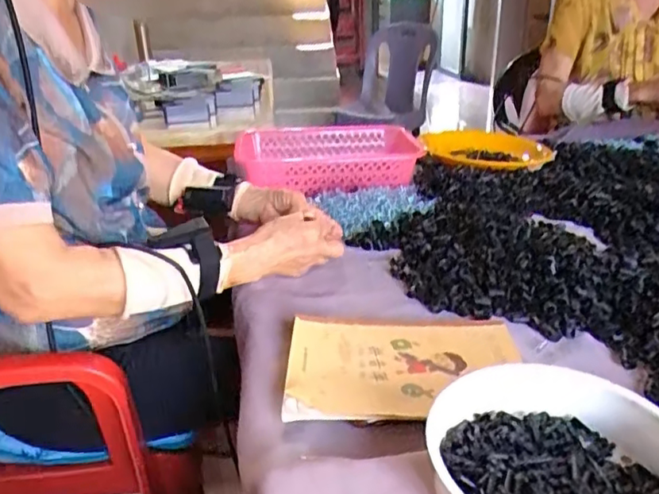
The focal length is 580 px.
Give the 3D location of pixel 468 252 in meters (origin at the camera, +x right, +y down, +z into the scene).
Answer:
(0.157, 0.006, 0.658)

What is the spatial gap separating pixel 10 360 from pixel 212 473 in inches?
10.38

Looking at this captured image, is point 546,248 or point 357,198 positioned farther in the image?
point 357,198

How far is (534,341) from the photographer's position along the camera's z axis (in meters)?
0.563

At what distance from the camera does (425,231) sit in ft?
2.396

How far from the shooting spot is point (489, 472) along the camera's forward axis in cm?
37.1

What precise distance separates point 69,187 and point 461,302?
418 millimetres

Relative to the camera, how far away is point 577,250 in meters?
0.640

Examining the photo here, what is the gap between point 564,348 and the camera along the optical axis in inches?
21.84

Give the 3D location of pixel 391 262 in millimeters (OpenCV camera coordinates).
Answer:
(74, 19, 699)

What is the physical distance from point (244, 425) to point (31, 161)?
300 mm

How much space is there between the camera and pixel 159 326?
0.716 meters

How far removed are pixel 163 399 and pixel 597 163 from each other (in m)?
0.791

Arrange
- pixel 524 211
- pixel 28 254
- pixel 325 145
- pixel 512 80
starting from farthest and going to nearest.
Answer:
pixel 512 80, pixel 325 145, pixel 524 211, pixel 28 254

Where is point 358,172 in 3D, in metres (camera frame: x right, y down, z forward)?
(0.044, -0.113, 0.879)

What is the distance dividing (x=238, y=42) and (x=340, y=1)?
0.828 m

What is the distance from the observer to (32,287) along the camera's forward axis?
0.501m

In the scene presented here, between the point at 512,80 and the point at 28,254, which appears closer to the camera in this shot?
the point at 28,254

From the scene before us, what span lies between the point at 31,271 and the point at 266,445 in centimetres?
25.2

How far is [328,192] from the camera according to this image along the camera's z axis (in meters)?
0.873

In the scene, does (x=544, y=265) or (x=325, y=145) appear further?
(x=325, y=145)

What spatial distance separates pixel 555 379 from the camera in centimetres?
42.7

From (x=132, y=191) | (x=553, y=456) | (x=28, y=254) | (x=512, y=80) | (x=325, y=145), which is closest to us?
(x=553, y=456)
